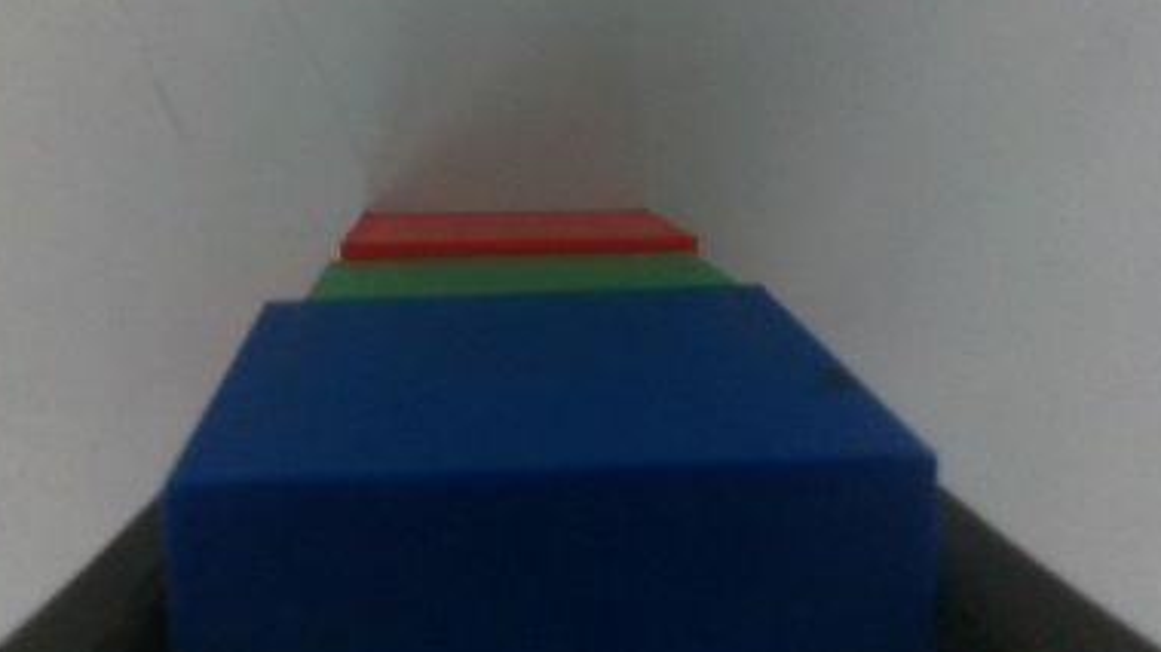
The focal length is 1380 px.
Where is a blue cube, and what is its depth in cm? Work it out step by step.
Position in the image: (552, 512)
Edge pixels: (166, 529), (932, 529)
Apparent size = 932 - 166 = 766 px
Actual size ≈ 5.5 cm
Depth = focal length · actual size / apparent size = 1380 · 5.5 / 766 = 9.9 cm
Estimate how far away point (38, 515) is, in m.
0.245
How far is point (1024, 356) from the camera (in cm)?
24.3
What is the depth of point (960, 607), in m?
0.092
